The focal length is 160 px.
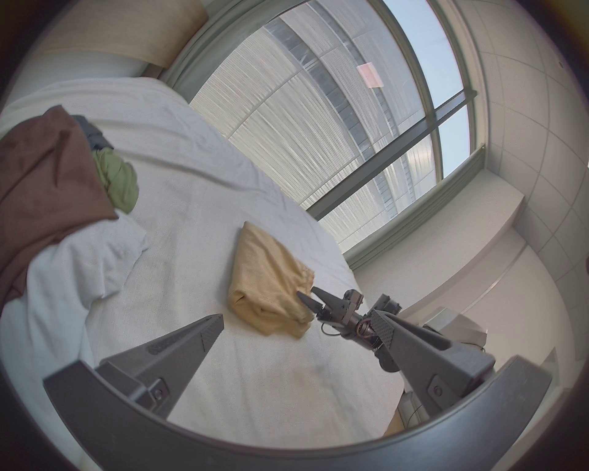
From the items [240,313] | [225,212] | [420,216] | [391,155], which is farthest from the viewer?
[420,216]

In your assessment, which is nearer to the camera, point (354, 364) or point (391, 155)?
point (354, 364)

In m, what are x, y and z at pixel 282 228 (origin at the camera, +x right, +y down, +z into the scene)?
(-0.046, -0.028, 0.661)

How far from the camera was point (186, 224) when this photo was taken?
0.925ft

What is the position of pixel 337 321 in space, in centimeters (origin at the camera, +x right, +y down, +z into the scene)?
(8.9, 17.2, 29.0)

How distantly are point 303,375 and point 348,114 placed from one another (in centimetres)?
148.3

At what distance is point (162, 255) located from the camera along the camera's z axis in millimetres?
208

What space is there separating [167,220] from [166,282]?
0.406 ft

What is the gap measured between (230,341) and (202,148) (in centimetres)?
63.1

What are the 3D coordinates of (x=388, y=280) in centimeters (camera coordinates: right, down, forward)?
(117.9, 55.3, 175.4)

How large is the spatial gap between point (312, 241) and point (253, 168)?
54.9 cm

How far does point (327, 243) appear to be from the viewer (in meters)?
1.195

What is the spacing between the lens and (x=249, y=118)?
897 mm

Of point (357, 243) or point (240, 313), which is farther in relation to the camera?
point (357, 243)

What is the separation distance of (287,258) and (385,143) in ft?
4.822

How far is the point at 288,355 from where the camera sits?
28.1 cm

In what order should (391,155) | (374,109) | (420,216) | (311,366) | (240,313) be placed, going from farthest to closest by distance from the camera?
1. (420,216)
2. (391,155)
3. (374,109)
4. (311,366)
5. (240,313)

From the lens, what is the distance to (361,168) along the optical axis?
1.340m

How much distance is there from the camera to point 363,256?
6.197 feet

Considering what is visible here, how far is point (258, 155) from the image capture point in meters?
1.082

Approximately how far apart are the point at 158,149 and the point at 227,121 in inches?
30.78

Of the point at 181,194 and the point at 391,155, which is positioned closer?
the point at 181,194

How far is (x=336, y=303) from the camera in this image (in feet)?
1.011
